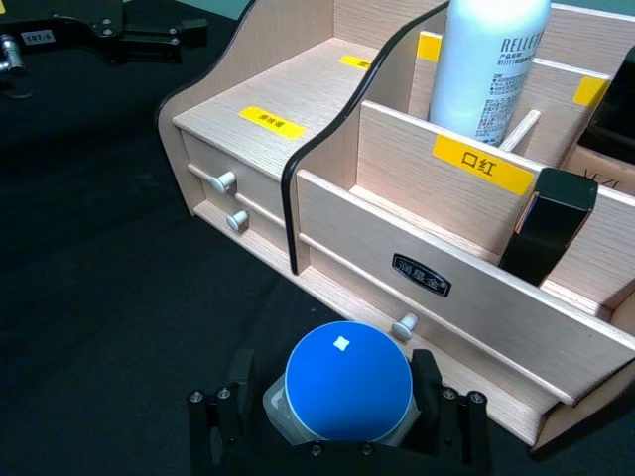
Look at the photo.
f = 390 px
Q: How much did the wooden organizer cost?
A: The photo doesn't show its price, so I can't tell.
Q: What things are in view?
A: A wooden organizer with small drawers and yellow labels, a pale bottle, a black box-like item, a blue-topped container in a black gripper, and a dark cloth are in view.
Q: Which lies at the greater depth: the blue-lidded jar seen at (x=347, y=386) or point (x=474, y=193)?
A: Point (x=474, y=193).
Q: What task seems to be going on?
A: Putting cosmetics into an organizer
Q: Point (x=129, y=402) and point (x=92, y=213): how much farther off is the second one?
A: 10 cm.
